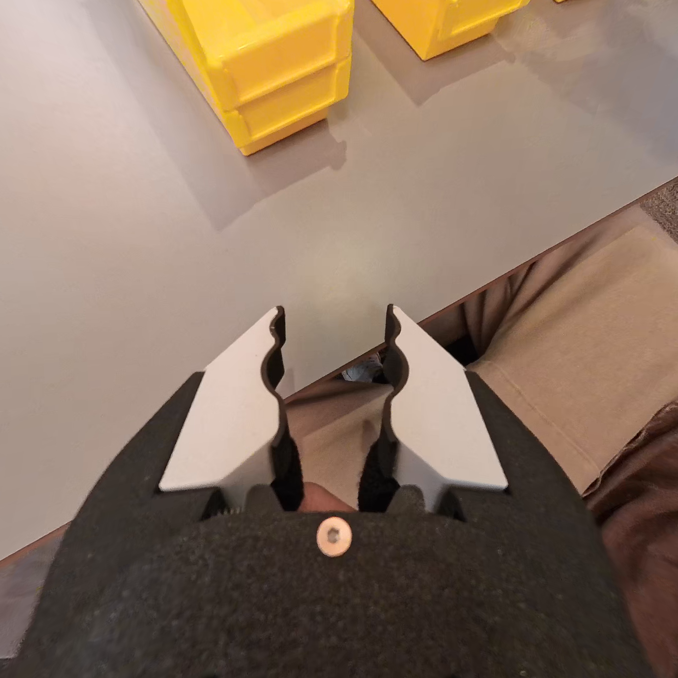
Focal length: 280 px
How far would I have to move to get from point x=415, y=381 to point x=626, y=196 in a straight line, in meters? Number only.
0.285
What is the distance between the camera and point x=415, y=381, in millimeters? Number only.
90
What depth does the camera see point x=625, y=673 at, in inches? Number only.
1.5
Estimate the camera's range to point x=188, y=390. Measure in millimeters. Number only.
86
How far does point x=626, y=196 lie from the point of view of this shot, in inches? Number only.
9.1
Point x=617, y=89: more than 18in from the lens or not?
No
